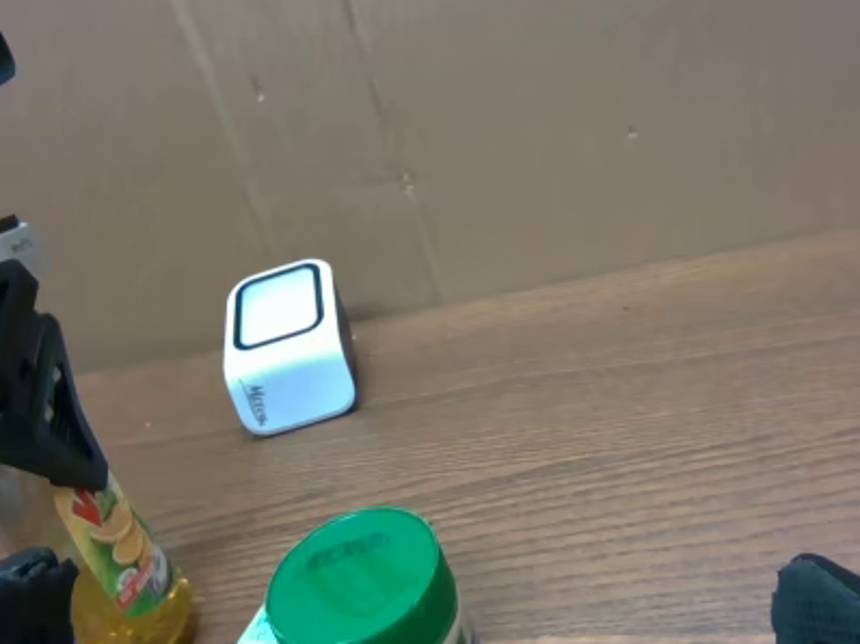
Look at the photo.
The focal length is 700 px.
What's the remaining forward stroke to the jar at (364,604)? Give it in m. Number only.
0.105
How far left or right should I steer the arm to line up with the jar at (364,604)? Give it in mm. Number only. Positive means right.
-27
